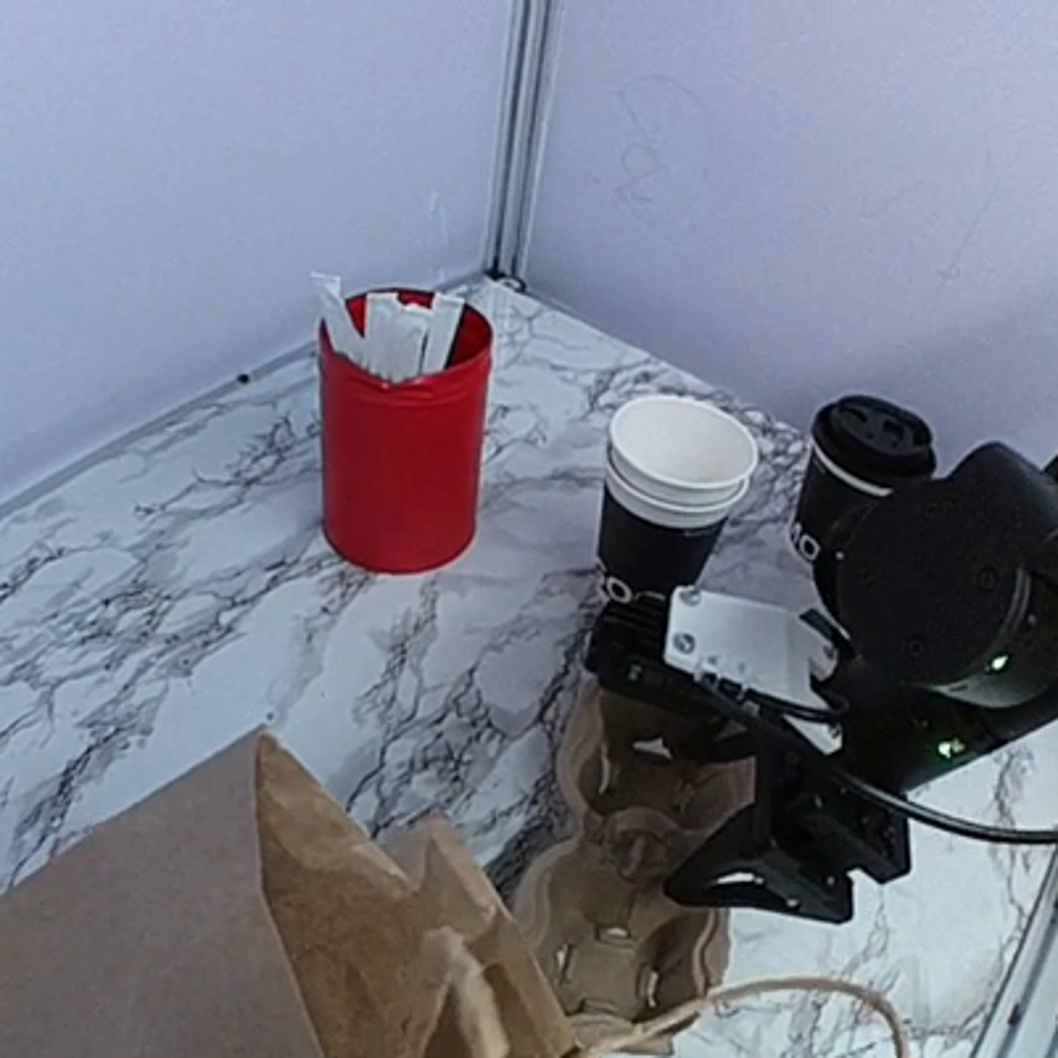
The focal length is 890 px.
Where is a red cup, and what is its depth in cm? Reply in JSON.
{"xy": [402, 441], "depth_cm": 49.7}
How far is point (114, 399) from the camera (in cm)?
64.5
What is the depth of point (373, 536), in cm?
55.6
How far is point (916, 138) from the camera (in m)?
0.585
